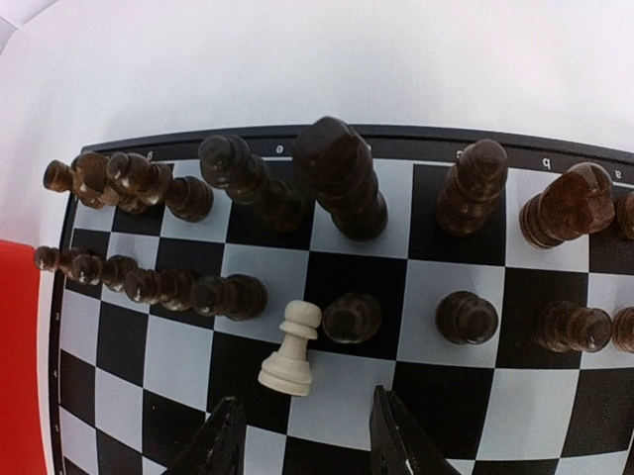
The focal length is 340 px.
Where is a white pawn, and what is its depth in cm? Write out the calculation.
Position in the image: (284, 373)
Endpoints: (281, 392), (306, 302)
Size in the image = √((306 - 281)² + (392 - 302)²) = 93 px
Actual size ≈ 2.7 cm
Distance from the camera = focal length × actual size / size in the image = 340 × 2.7 / 93 = 9.9 cm
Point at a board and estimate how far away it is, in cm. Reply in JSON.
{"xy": [140, 375], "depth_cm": 12.0}
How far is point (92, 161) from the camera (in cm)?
10.4
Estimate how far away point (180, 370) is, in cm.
11.6
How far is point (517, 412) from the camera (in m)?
0.084
